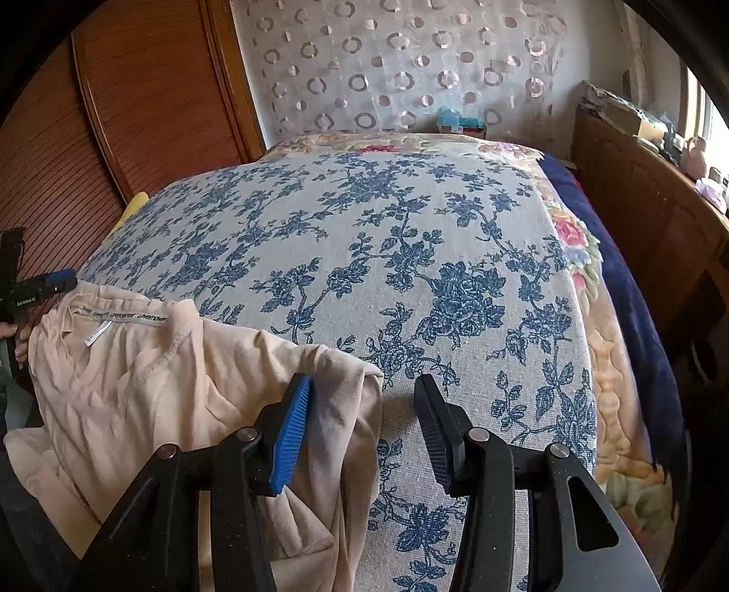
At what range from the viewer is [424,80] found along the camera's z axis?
4.677ft

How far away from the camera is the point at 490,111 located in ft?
4.720

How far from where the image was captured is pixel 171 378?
13.5 cm

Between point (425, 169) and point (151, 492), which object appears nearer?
point (151, 492)

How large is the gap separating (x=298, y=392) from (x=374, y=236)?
0.166 metres

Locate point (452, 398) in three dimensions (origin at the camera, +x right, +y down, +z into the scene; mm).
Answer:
(46, 44, 136)

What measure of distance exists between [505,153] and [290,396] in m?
1.361

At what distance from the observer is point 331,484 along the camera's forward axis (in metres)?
0.101

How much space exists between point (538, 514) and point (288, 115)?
2.488 meters

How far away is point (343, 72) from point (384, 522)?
226.5 cm

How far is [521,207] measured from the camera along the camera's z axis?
0.251 metres

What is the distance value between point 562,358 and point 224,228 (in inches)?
13.37

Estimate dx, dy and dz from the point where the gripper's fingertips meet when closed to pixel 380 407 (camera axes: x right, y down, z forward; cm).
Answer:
(0.8, 0.8, 0.1)

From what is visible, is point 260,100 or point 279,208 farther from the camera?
point 260,100

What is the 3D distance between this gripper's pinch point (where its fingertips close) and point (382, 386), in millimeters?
12

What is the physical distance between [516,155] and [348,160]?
107.2 centimetres

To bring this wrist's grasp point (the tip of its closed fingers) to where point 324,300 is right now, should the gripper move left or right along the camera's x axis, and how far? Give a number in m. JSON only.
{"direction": "left", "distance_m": 0.026}

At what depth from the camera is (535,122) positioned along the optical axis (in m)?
1.362

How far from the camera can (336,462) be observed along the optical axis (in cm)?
10.5

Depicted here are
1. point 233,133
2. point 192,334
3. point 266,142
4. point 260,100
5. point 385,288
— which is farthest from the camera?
point 266,142

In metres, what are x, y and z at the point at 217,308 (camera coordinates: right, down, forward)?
(-0.113, -0.003, 0.206)

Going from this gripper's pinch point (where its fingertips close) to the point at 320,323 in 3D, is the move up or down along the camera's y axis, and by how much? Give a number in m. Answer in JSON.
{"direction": "up", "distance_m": 0.030}

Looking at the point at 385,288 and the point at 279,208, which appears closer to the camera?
the point at 385,288

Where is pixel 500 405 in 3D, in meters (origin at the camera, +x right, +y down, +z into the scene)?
(0.071, 0.047, 0.129)

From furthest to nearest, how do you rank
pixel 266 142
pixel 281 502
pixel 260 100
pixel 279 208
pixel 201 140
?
pixel 266 142 → pixel 260 100 → pixel 201 140 → pixel 279 208 → pixel 281 502

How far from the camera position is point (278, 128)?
1930 mm

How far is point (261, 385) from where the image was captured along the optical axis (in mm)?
138
